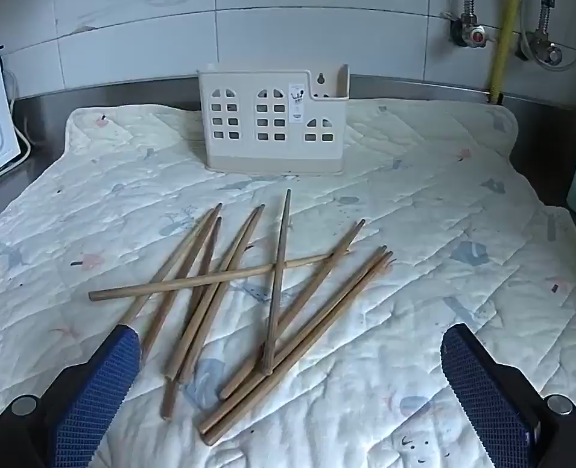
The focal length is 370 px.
Quick one: depth of the cream quilted mat @ 409,206? -> 423 mm
With the surface at 439,339 as zero, what's the depth of the surface at 140,245? -> 103 mm
Need depth of the utensil holder @ 273,122 from the camera. -> 457 mm
Between the utensil holder @ 273,122 and the cream quilted mat @ 409,206, what's the distance? -> 198 mm
Which one's further back, the surface at 393,409 or the surface at 64,8? -> the surface at 64,8
how far away is the surface at 468,179 from the camera in this shot -> 484 mm
